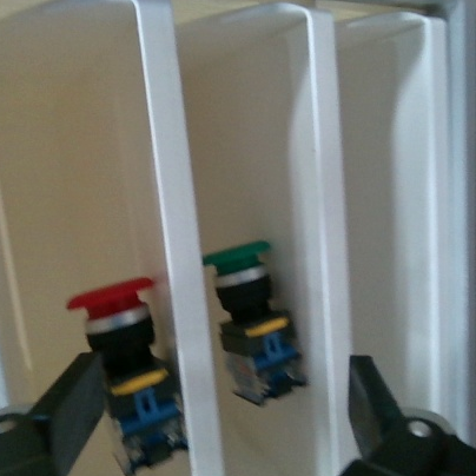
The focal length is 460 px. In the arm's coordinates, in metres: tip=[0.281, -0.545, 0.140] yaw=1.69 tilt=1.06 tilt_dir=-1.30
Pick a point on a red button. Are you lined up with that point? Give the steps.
Red button: at (123, 336)
Where the gripper would land if lowered straight down: (465, 301)
Error right in the picture ≈ -0.051 m
Error up in the picture ≈ 0.003 m
Picture right, in the arm's axes = (cos(yaw), sin(yaw)) = (cos(1.69), sin(1.69)) = (-0.119, 0.993)
Picture up, in the arm's axes = (-sin(yaw), cos(yaw)) = (-0.993, -0.119)
Move = error right * picture right + error up * picture up = -0.051 * (-0.119, 0.993) + 0.003 * (-0.993, -0.119) = (0.003, -0.051) m
New position = tip + move = (0.281, -0.545) + (0.003, -0.051) = (0.284, -0.596) m
Length of the move = sqrt(0.003^2 + (-0.051)^2) = 0.051 m
Lined up (within 0.02 m)? 0.051 >= 0.02, so no
